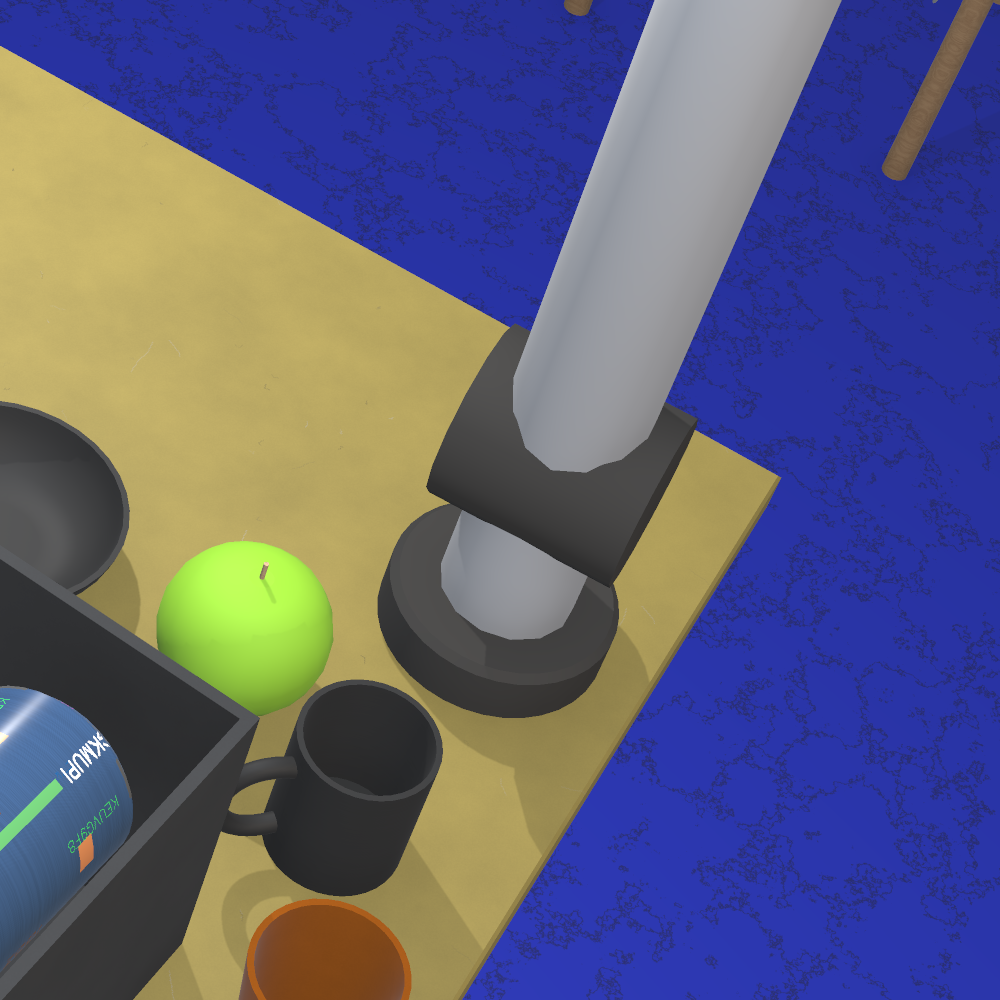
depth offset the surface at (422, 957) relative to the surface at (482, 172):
-1.6 m
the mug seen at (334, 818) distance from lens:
1.3 m
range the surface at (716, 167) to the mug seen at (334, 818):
0.3 m
